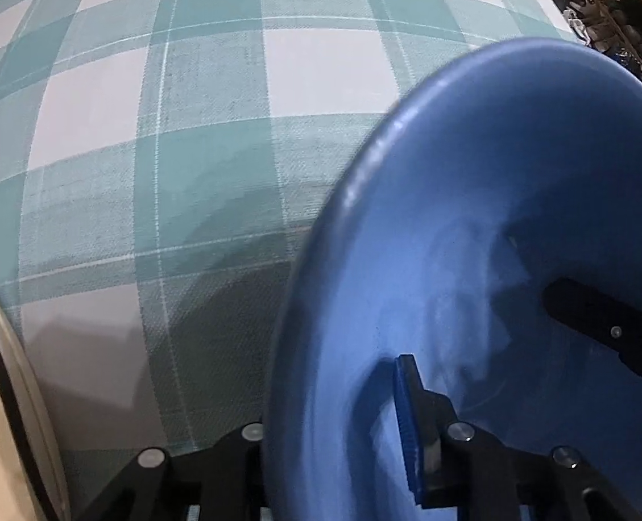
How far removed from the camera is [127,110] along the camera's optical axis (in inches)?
6.30

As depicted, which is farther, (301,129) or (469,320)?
(301,129)

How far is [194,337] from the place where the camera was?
0.145 m

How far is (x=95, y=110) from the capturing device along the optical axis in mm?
157

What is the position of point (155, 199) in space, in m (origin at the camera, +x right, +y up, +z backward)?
(-0.080, 0.030, -0.154)

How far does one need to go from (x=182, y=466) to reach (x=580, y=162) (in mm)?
155

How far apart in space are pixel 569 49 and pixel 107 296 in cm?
20.0

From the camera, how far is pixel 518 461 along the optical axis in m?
0.060

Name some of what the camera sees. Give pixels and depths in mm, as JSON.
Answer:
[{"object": "teal-and-white checked tablecloth", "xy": [179, 84], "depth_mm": 167}]

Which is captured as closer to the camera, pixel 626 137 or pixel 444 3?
pixel 626 137

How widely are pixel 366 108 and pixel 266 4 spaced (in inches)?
4.30

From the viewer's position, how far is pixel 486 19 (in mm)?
224

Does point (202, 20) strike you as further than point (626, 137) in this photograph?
Yes

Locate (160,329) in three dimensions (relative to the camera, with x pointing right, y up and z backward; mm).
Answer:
(-73, -30, -143)

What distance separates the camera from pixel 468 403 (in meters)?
0.130

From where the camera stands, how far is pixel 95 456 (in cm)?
12.4

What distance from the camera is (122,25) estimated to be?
17.0 centimetres

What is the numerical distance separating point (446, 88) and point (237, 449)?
9.4cm
